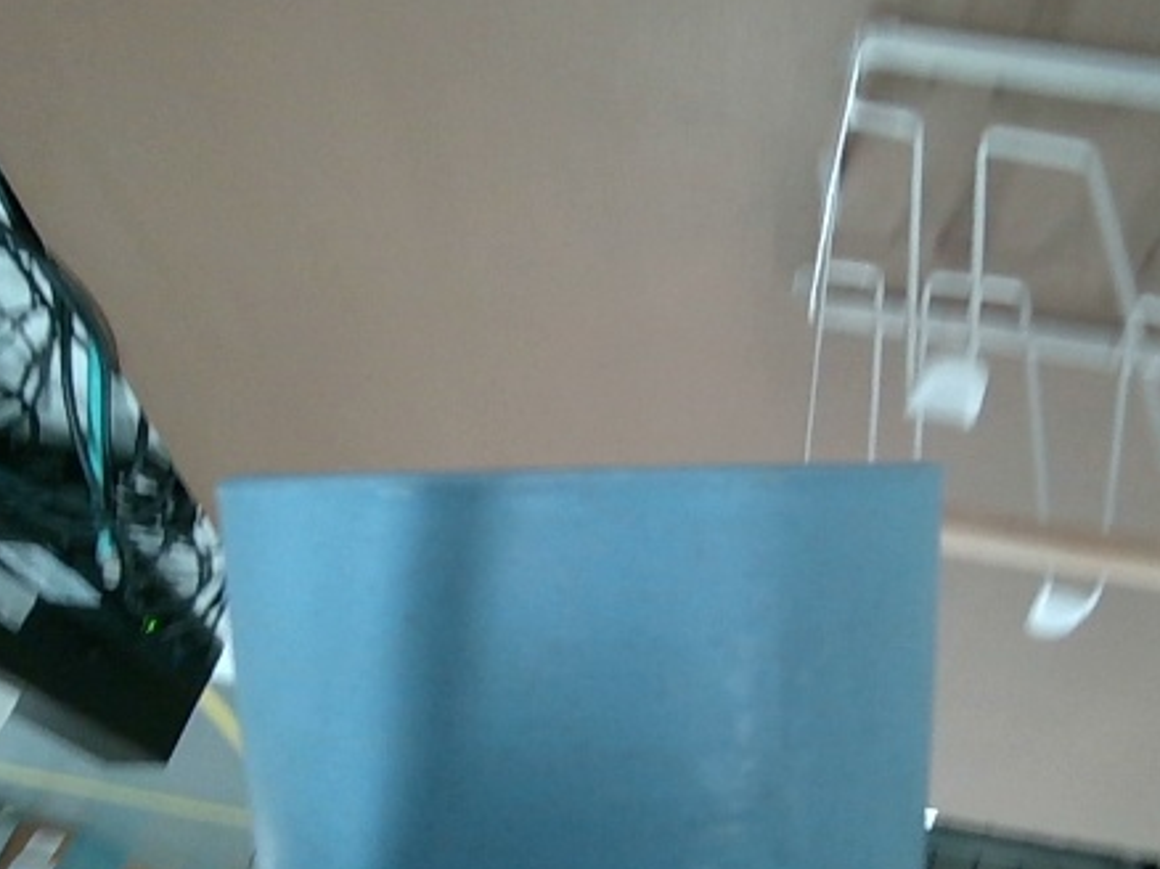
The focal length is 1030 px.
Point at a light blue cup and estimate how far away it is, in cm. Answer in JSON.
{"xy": [591, 724], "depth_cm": 8.5}
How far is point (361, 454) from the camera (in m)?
0.645
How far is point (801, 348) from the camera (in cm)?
50.7
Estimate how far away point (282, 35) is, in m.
0.414
